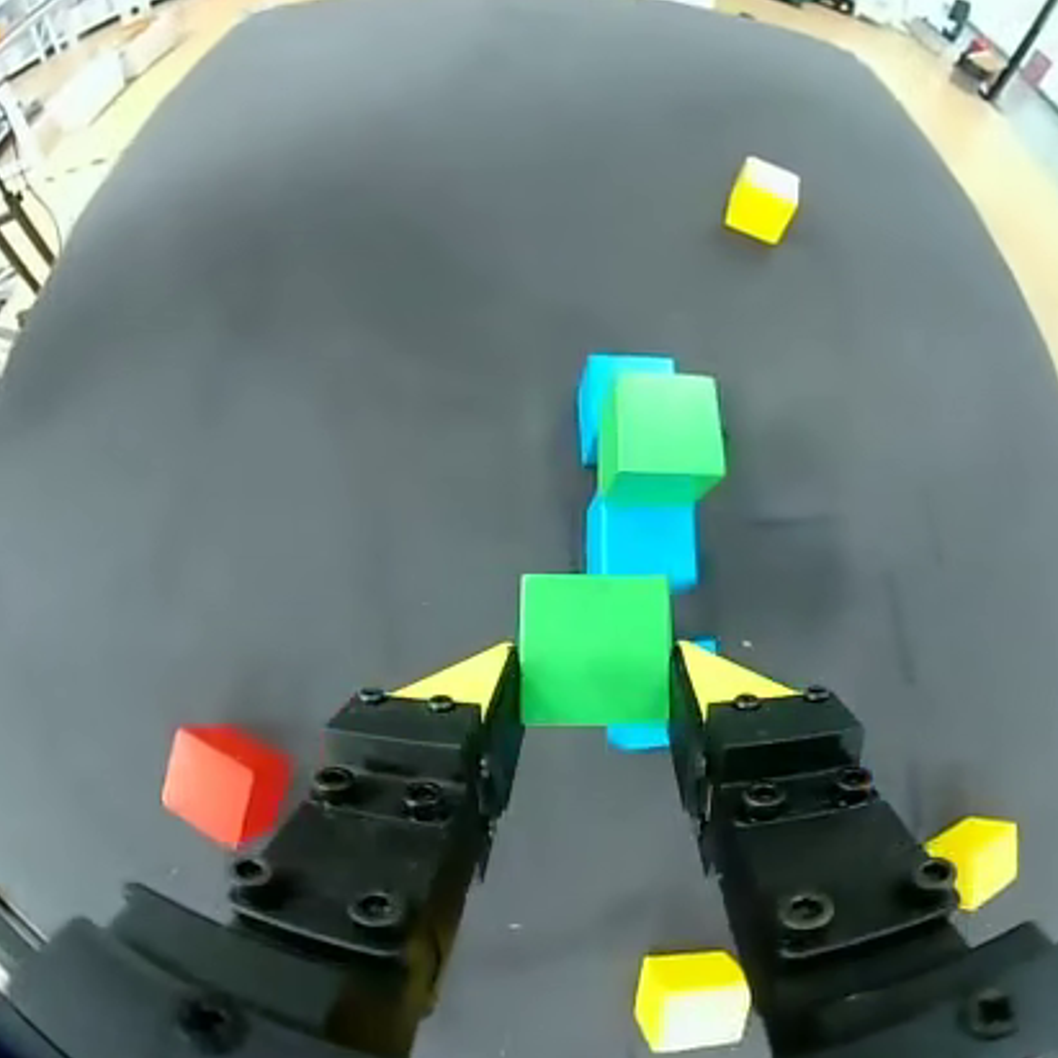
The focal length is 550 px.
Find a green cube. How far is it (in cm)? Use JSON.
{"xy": [593, 637], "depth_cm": 9.8}
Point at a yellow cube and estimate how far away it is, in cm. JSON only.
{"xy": [765, 189], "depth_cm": 24.3}
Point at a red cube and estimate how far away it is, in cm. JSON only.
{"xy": [227, 778], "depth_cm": 10.7}
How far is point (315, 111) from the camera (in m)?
0.262
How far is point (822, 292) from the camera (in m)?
0.263
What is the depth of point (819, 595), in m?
0.195
